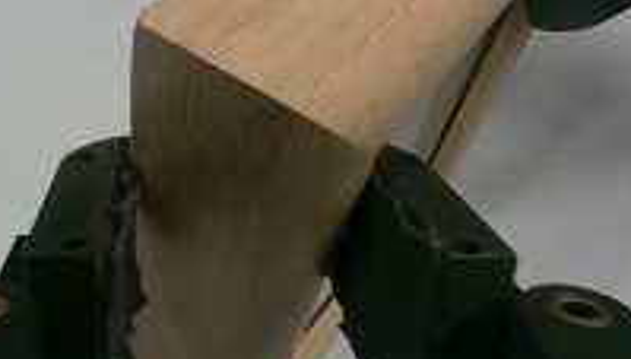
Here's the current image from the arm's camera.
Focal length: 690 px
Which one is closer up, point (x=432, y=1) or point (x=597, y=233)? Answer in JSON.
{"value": "point (x=432, y=1)"}
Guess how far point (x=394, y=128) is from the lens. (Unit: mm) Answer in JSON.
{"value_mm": 87}
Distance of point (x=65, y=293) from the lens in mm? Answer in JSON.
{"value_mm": 70}
